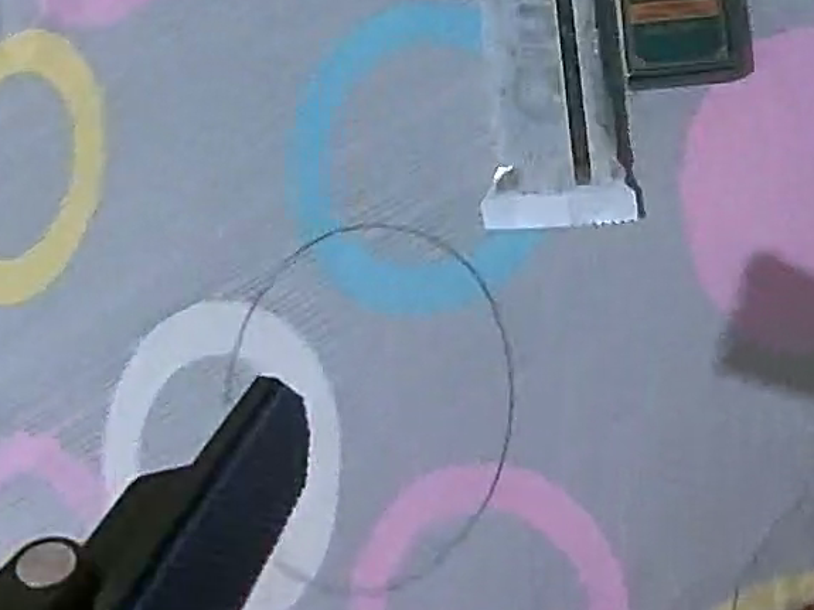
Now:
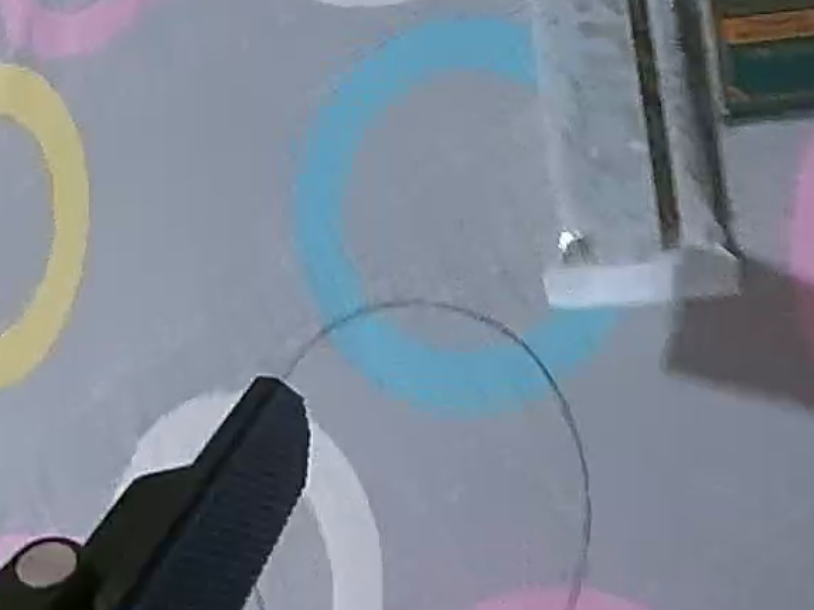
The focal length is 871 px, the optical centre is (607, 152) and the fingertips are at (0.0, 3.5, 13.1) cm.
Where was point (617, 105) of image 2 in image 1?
[544, 68]
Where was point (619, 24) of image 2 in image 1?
[547, 7]
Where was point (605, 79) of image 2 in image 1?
[535, 49]
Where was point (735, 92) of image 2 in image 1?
[637, 61]
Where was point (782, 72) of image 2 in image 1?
[675, 46]
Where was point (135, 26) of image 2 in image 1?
[152, 0]
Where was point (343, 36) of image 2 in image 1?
[329, 13]
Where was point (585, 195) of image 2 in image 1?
[516, 138]
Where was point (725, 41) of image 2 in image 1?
[631, 21]
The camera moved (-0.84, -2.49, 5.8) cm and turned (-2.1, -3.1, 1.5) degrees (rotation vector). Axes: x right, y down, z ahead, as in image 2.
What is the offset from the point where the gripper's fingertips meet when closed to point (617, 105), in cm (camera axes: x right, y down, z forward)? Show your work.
In image 1: (544, 68)
Lens distortion: small
With the camera's turn undone = (544, 68) rotated by (2.1, 3.1, -1.5) degrees = (588, 37)
Shift in y = 37 - 105 = -68 px
Pixels from centre = 37 - 152 = -115 px
Depth = (focal length × move down - pixels from centre × move ahead) / shift = (871 × (-2.49) - (-115) × 5.8) / (-68) = (-2168.79 - (-667)) / (-68) = -1501.79 / (-68) = 22.1 cm
Right of the camera = (x - centre x) × depth / focal length = (617 - 607) × 22.1 / 871 = 0.3 cm
Down from the camera = (y - centre y) × depth / focal length = (105 - 152) × 22.1 / 871 = -1.2 cm
From the fingertips = (right, down, depth) - fingertips = (0.3, -1.2, 22.1) - (0.0, 3.5, 13.1) = (0.3, -4.7, 9.0) cm
Is that point where the fingertips would close? no
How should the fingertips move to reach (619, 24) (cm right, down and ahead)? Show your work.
In image 1: (547, 7)
Lens distortion: small
With the camera's turn undone = (547, 7) rotated by (2.1, 3.1, -1.5) degrees = (590, -25)
Shift in y = -25 - 24 = -49 px
Pixels from centre = -25 - 152 = -177 px
Depth = (focal length × move down - pixels from centre × move ahead) / shift = (871 × (-2.49) - (-177) × 5.8) / (-49) = (-2168.79 - (-1026.6)) / (-49) = -1142.19 / (-49) = 23.3 cm
Right of the camera = (x - centre x) × depth / focal length = (619 - 607) × 23.3 / 871 = 0.3 cm
Down from the camera = (y - centre y) × depth / focal length = (24 - 152) × 23.3 / 871 = -3.4 cm
From the fingertips = (right, down, depth) - fingertips = (0.3, -3.4, 23.3) - (0.0, 3.5, 13.1) = (0.3, -6.9, 10.2) cm
Is that point where the fingertips would close? no
